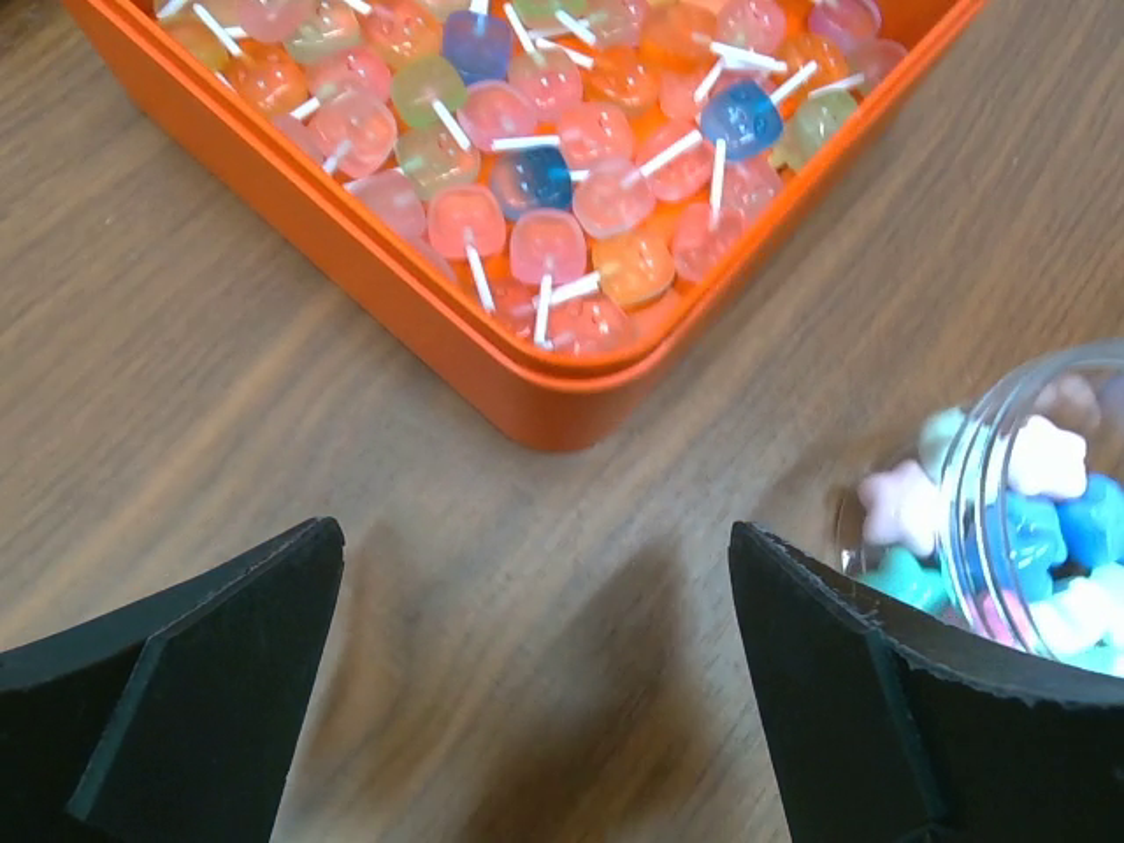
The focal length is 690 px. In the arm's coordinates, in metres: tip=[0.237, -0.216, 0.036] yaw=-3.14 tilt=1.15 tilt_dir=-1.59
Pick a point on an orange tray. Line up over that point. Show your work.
Orange tray: at (555, 403)
Where the gripper would land: (534, 554)
Error right in the picture ≈ 0.004 m
Error up in the picture ≈ 0.025 m
Picture right, in the arm's axes = (cos(yaw), sin(yaw)) = (cos(-3.14), sin(-3.14)) = (-1.000, -0.002)
Picture up, in the arm's axes = (-sin(yaw), cos(yaw)) = (0.002, -1.000)
Move = error right · picture right + error up · picture up = 0.004 · (-1.000, -0.002) + 0.025 · (0.002, -1.000) = (-0.004, -0.025) m
Goal = tip + move = (0.237, -0.216) + (-0.004, -0.025) = (0.233, -0.241) m
Distance to move = √((-0.004)² + (-0.025)²) = 0.025 m
Lined up before moving (within 0.02 m)? 0.025 ≥ 0.02, so no
